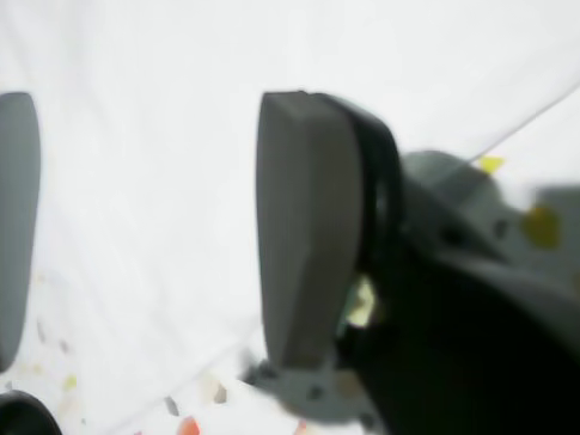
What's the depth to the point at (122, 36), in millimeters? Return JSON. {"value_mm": 304}
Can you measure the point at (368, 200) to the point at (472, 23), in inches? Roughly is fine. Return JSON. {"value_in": 5}
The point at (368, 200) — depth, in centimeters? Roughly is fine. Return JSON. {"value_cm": 9}
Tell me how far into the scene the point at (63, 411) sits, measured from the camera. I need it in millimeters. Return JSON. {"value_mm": 334}
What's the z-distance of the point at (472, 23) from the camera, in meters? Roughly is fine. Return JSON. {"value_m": 0.20}
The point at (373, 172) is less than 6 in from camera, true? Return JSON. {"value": true}
